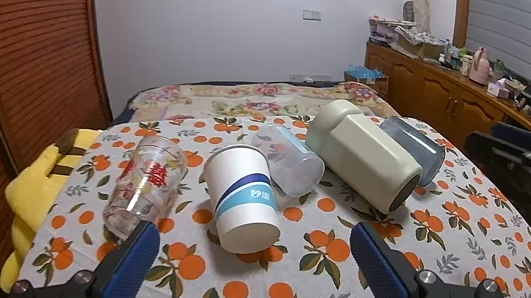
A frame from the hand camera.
**Question:** Would the gripper, opening to 3.5 centimeters, be wide enough for the white paper cup?
**Answer:** No.

**Question:** Camera directions only: what left/right, up/down and forward/back move takes the white paper cup at (236, 172) to the label at (284, 130)? Give it in centimeters.
**Answer:** Right: 5.1 centimeters, up: 4.5 centimeters, forward: 8.1 centimeters.

